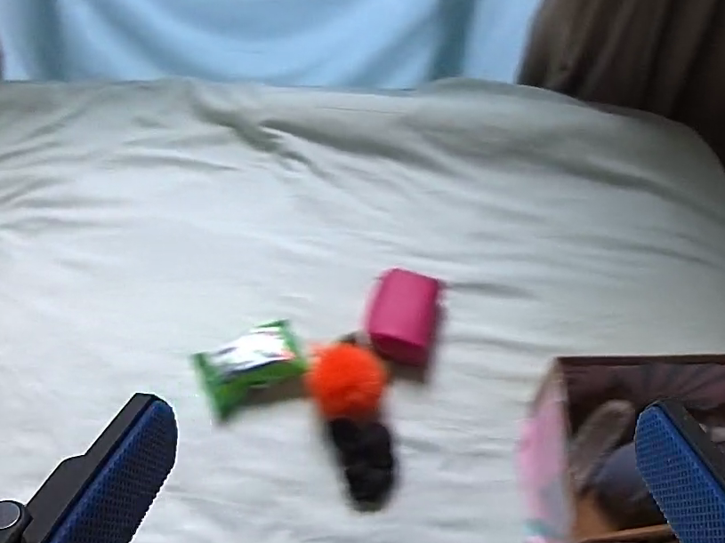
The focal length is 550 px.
(1) Seen from the wrist camera, is moving the green packet toward the cardboard box at (537, 475) a move to the right or to the left?
Solution: right
(2) Which way, left or right, should the orange pompom be dragged across the image to reach the cardboard box at (537, 475)?
Solution: right
(3) is a 0.18 m opening between the fingers too small for the pink pouch? (Y/N)
Solution: N
(4) Compared with the pink pouch, which side is the green packet on in the image, left or right?
Solution: left
(5) In the image, is the cardboard box at (537, 475) down or up with respect to the green packet?
Solution: down
